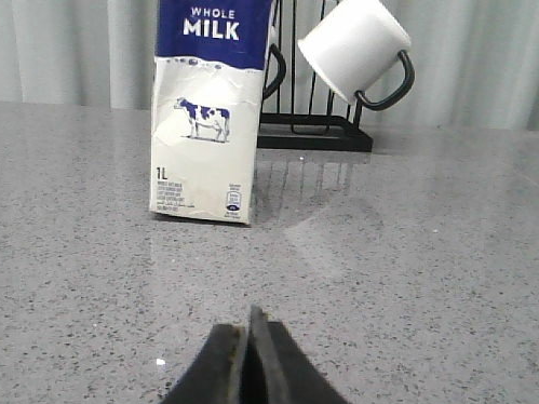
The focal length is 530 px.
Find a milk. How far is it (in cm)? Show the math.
Position in the image: (210, 56)
Opposite edges: (152, 103), (260, 112)
Span in pixels = √((260 − 152)² + (112 − 103)²) = 108 px
Actual span ≈ 7.2 cm
Distance = focal length × actual span ÷ span in pixels = 530 × 7.2 ÷ 108 = 35.3 cm
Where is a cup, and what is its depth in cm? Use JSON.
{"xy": [359, 40], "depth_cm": 53.0}
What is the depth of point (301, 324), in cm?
27.7
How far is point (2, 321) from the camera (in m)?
0.263
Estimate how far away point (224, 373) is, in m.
0.094
